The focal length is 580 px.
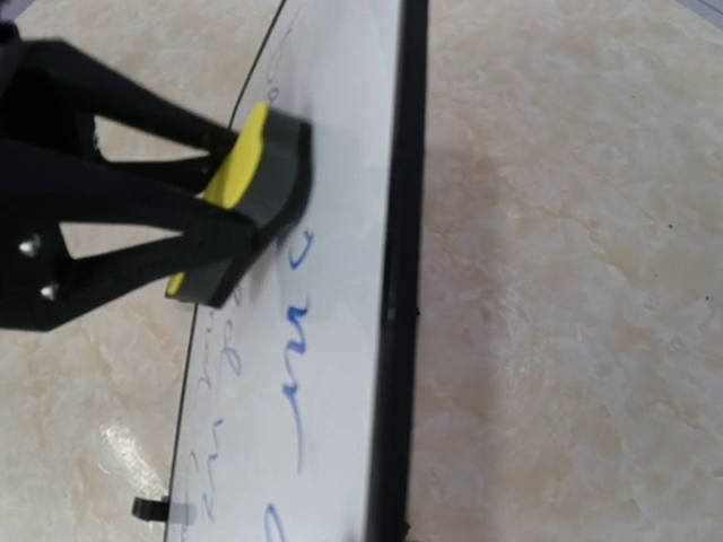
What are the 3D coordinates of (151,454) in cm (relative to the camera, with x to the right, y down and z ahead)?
(-13.9, 12.5, 37.0)

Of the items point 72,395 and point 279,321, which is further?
point 72,395

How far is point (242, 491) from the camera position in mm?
158

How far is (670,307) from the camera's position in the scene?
32.8 centimetres

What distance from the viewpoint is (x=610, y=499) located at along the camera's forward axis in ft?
0.985

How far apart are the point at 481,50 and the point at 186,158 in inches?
11.98

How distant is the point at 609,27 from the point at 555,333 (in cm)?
24.7

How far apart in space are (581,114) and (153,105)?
31.5 centimetres

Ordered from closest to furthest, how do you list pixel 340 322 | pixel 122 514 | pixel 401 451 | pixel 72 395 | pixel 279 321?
pixel 401 451
pixel 340 322
pixel 279 321
pixel 122 514
pixel 72 395

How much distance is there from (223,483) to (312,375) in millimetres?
84

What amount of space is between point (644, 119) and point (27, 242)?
1.261 feet

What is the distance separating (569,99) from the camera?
39.1 cm

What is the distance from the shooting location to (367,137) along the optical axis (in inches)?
4.83

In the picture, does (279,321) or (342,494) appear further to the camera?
(279,321)

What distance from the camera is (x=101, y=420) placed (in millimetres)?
387

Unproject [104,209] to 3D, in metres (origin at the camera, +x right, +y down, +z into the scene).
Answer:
(-0.066, -0.016, 0.143)

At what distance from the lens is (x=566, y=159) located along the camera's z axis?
0.376 metres

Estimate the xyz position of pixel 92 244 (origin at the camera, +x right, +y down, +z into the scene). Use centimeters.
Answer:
(-21.3, -2.2, 44.1)

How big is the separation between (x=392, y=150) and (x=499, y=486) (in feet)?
0.874

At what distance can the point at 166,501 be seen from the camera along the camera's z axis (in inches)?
13.74

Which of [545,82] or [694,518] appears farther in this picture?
[545,82]

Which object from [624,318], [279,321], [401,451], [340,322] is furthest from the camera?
[624,318]

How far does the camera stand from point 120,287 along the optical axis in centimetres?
16.9
